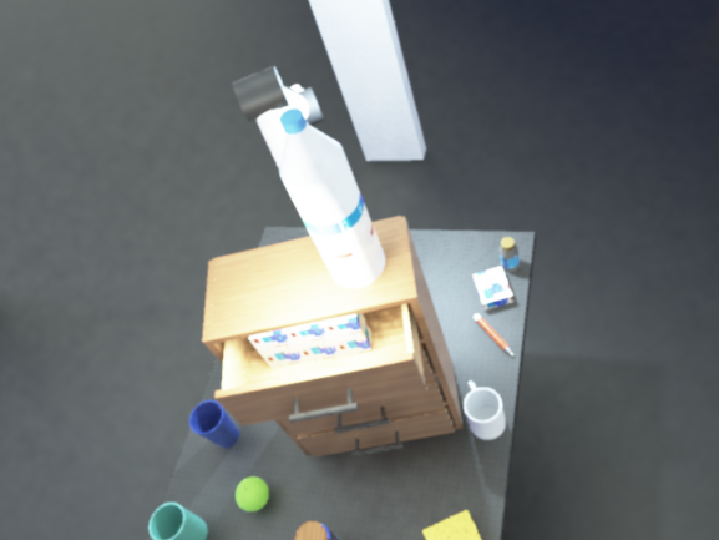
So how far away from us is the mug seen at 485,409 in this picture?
Roughly 4.6 feet from the viewpoint.
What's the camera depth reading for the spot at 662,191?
7.7 feet from the camera.
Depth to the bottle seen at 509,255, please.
Around 5.0 feet.
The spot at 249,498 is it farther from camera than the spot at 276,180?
No
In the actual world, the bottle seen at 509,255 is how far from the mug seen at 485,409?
My estimate is 1.2 feet.
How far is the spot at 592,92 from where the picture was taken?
Roughly 8.9 feet.
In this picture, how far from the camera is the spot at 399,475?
I'd estimate 4.5 feet.
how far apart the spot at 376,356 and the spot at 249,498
Around 1.6 feet, point to point.
